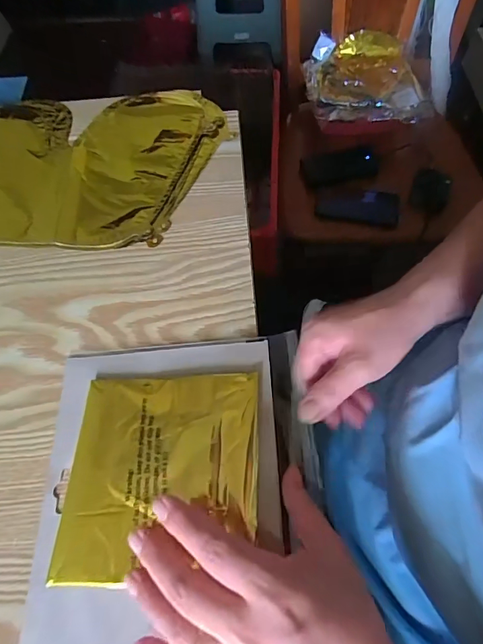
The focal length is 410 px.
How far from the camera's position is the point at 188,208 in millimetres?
405

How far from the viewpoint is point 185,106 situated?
459mm

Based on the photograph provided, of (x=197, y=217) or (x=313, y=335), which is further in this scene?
(x=197, y=217)

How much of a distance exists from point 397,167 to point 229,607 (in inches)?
33.13

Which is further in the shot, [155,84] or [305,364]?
[155,84]

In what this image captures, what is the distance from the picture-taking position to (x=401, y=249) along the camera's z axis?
783 millimetres

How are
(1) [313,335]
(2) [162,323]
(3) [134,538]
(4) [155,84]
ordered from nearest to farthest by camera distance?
1. (3) [134,538]
2. (1) [313,335]
3. (2) [162,323]
4. (4) [155,84]

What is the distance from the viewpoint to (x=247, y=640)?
22.6 centimetres

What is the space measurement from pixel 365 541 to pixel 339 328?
188 mm

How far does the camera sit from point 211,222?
0.397 m

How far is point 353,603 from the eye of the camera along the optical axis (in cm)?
23.9

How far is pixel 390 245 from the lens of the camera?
78.5cm

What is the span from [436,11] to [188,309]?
0.922m

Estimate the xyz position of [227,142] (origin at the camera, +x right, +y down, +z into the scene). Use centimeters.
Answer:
(-1.5, -20.2, 43.5)

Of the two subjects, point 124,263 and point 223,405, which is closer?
point 223,405

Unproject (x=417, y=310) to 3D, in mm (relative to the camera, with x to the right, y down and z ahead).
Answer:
(129, -10, 292)

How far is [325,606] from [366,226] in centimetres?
68.8

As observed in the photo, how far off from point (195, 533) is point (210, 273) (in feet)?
0.681

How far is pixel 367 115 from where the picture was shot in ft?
2.591

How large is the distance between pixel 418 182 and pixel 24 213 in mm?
736

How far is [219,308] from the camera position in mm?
361

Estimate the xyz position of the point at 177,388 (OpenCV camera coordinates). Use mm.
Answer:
(-48, 48, 326)

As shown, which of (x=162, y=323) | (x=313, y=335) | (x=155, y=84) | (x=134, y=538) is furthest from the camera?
(x=155, y=84)
